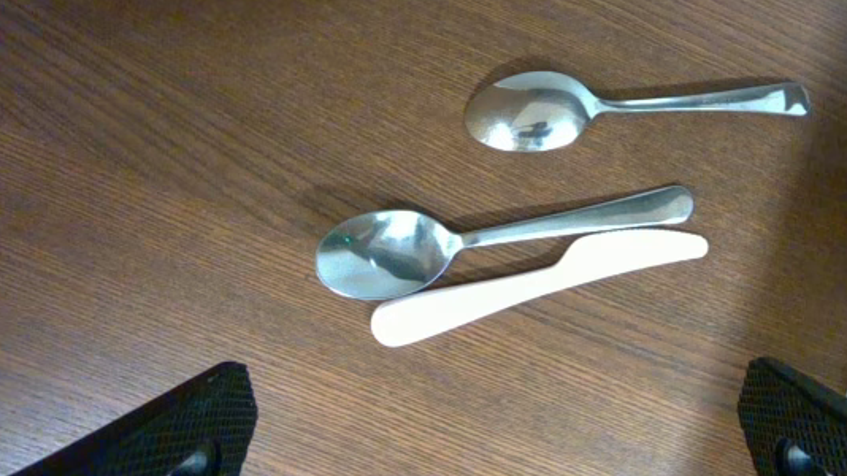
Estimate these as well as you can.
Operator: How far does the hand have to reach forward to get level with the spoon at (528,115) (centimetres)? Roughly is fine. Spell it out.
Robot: Nineteen centimetres
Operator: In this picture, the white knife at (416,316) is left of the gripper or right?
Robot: Left
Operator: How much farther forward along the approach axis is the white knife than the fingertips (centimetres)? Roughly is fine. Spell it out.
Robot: Thirteen centimetres
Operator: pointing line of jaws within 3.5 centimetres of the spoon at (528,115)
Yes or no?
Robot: Yes
